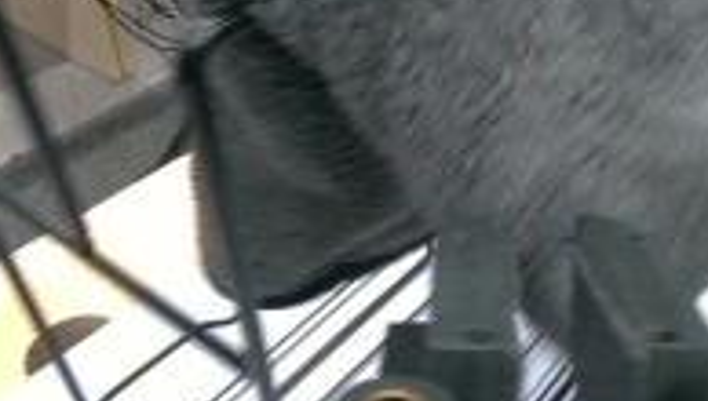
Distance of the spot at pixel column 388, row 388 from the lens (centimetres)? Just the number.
7.2
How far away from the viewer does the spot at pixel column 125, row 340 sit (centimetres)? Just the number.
40.5
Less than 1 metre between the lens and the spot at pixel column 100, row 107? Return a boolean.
false
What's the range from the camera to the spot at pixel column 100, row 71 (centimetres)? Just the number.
171.0
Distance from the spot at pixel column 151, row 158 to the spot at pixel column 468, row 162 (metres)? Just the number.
1.436
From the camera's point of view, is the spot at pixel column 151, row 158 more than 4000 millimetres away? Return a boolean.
false
